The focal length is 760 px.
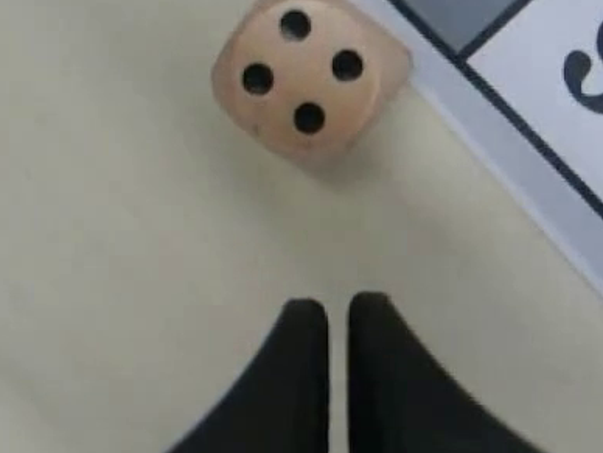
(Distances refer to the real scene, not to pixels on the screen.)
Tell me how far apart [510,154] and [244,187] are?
5.8cm

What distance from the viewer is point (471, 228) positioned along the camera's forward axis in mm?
167

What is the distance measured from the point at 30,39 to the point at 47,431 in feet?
0.30

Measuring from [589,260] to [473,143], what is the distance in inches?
1.40

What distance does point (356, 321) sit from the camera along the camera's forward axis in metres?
0.11

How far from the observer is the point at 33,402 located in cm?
18.7

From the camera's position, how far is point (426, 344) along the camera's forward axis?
0.17 metres

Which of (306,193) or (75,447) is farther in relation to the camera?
(75,447)

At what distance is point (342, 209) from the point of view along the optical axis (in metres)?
0.17

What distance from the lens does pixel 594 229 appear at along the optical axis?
16.4cm

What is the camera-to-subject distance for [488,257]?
168 mm

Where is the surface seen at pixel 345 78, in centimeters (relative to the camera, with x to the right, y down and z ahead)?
(0.8, -2.6, 13.5)

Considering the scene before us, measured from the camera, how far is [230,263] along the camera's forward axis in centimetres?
17.4

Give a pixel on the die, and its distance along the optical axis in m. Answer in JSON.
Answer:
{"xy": [311, 83], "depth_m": 0.135}

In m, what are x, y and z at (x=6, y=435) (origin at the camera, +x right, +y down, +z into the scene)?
(-0.071, 0.050, 0.190)

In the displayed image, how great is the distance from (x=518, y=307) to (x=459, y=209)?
2.5 cm

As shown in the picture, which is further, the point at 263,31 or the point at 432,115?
the point at 432,115
